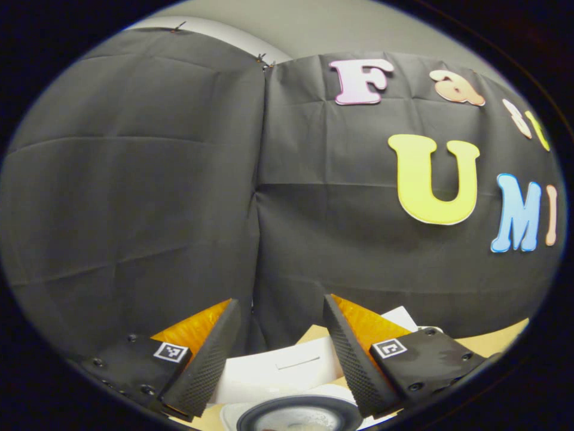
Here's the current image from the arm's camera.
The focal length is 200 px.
- The point at <333, 130> or the point at <403, 202>, which one's closer?
- The point at <403, 202> is the nearer one.
- I need the depth offset of the point at <298, 315> relative to the point at <419, 302>, please. Give it in inches. Roughly is fine.
- Depth difference is 9 inches.
- What is the depth value of the point at <219, 271>? Give it in inches. Roughly is fine.
- I'd estimate 28 inches.
- Work out how far the point at <290, 111> is from the point at <419, 302>. Give it in inches. Roughly is fine.
- I get 42 inches.
- Please tell me the depth of the point at <290, 111> as seen from the camera. Give it in inches. Roughly is fine.
- It's roughly 31 inches from the lens.
- The point at <246, 252> — depth? Give it in inches. Roughly is fine.
- Roughly 32 inches.
- From the point at <403, 202>, how far is the point at <246, 252>? Give it in inches. Roughly is fine.
- My estimate is 26 inches.
